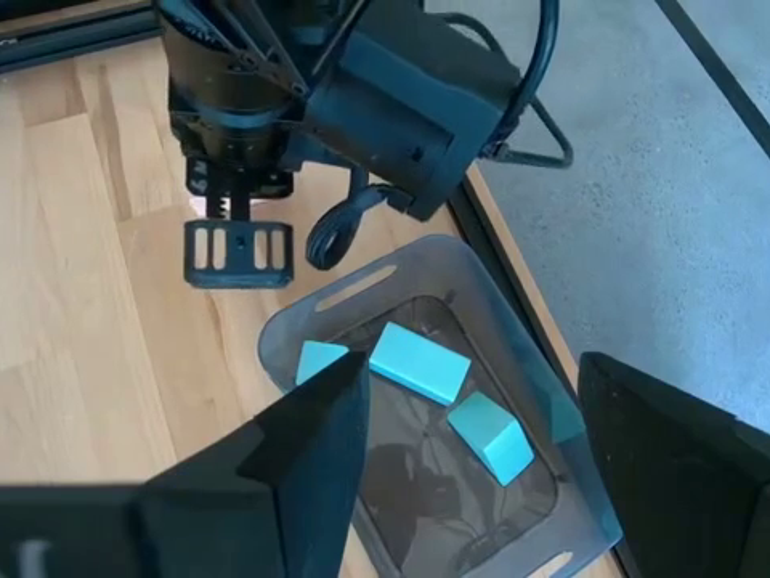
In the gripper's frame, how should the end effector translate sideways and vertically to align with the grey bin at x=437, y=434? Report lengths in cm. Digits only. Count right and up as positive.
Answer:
(0.2, -16.4)
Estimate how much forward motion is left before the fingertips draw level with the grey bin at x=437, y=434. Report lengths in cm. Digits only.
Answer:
20.6
